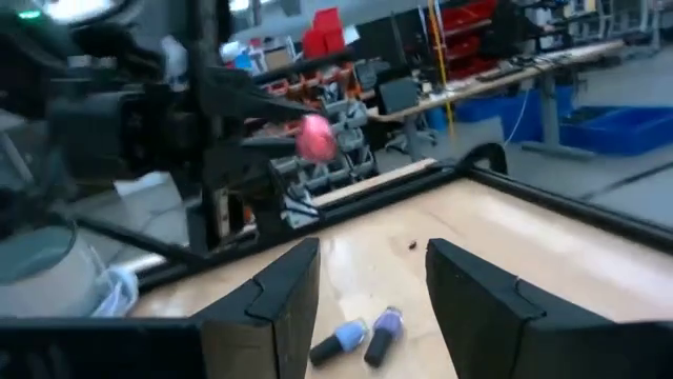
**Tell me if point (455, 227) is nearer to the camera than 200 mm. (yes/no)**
no

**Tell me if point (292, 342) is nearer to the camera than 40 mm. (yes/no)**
no

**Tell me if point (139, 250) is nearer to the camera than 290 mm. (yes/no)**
no

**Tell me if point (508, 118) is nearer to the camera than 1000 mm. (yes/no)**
no

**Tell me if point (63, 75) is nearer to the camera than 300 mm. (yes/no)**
yes

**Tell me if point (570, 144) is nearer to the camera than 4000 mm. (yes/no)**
yes

